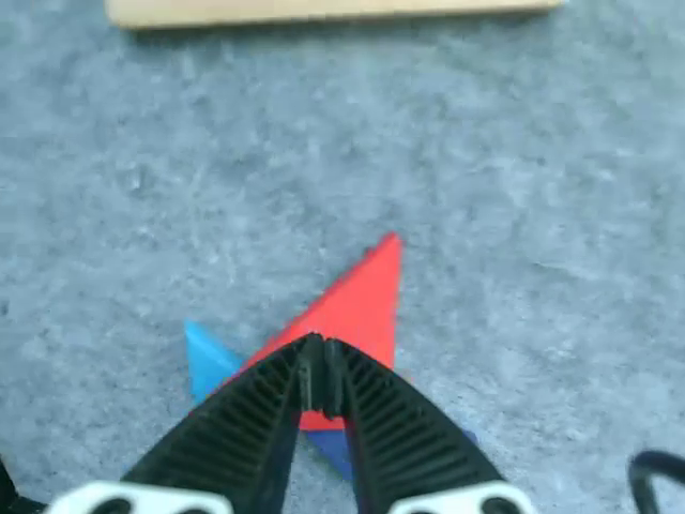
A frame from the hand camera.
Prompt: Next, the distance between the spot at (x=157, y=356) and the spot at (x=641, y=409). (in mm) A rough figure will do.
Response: 173mm

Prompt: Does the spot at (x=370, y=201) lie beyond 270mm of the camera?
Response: no

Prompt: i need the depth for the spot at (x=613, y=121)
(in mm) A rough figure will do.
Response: 140mm

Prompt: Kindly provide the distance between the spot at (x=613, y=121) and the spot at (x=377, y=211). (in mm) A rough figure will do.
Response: 73mm

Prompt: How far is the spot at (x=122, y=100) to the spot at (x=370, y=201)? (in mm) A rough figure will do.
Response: 80mm

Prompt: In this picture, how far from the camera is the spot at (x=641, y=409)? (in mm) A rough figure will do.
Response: 171mm

